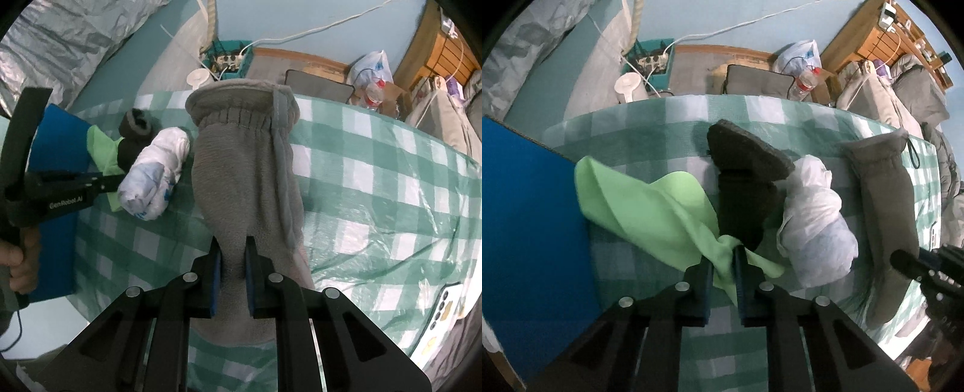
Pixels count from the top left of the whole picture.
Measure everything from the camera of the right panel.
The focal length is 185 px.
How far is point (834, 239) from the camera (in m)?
0.094
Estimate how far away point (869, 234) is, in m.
0.147
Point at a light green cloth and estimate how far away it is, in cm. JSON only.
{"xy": [650, 211], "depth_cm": 11.1}
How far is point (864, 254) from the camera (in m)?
0.153
